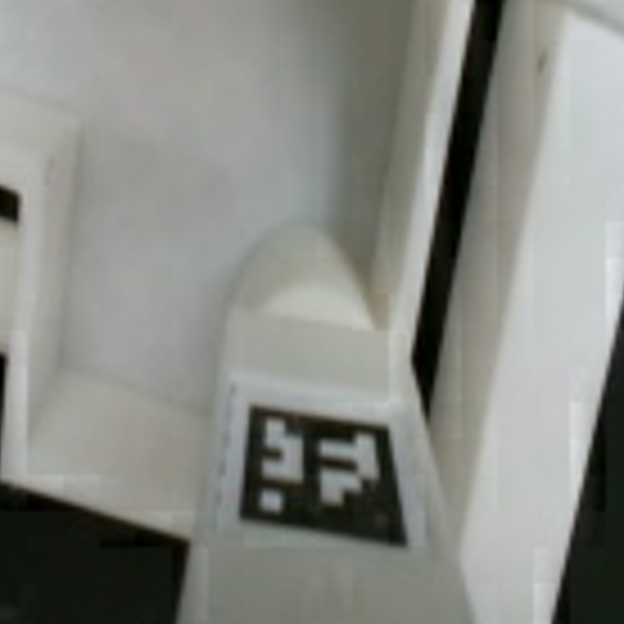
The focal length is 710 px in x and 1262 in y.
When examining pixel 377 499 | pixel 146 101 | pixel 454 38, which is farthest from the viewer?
pixel 146 101

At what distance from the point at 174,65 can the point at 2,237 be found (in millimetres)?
39

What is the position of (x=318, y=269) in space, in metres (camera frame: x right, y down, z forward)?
(0.001, -0.005, 0.140)

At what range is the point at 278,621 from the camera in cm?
7.4

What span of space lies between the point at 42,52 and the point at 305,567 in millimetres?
95

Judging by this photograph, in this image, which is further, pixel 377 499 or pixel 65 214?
pixel 65 214

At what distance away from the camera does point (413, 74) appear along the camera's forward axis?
14.1cm

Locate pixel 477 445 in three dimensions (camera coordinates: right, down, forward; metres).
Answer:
(0.032, 0.014, 0.139)

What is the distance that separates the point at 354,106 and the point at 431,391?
4.1 cm

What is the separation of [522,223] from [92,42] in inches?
3.42

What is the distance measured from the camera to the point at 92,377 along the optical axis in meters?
0.155

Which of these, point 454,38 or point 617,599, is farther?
point 617,599

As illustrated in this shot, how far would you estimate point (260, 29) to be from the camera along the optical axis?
0.478ft

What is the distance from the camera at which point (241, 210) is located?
0.152m

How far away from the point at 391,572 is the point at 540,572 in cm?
7.0

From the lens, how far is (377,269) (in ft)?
0.496

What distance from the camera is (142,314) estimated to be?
0.507ft

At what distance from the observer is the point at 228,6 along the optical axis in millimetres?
145

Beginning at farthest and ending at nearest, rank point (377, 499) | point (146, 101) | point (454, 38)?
point (146, 101) > point (454, 38) > point (377, 499)

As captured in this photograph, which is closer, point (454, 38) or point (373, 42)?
point (454, 38)

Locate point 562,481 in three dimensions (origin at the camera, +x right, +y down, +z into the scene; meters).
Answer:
(0.048, 0.018, 0.138)

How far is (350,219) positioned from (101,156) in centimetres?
5.3

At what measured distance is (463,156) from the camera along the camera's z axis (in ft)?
0.510
